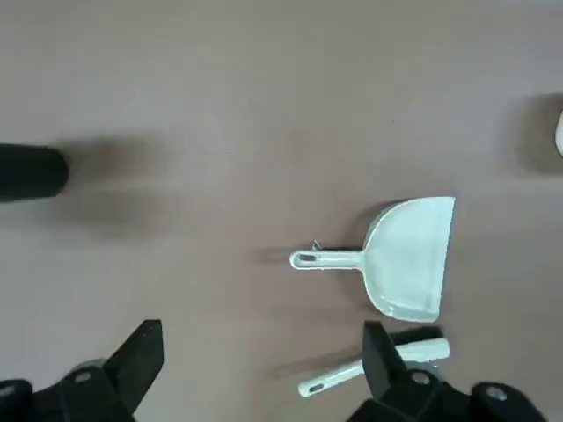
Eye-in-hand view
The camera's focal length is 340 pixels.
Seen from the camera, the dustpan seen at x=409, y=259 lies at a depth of 62.9 centimeters.
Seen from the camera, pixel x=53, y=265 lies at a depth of 66.0 centimeters.
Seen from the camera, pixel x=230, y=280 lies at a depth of 65.2 centimeters.
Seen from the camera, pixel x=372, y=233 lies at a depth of 62.1 centimeters.
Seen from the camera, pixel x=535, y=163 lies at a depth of 60.0 centimeters.
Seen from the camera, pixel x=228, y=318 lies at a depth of 66.3 centimeters.
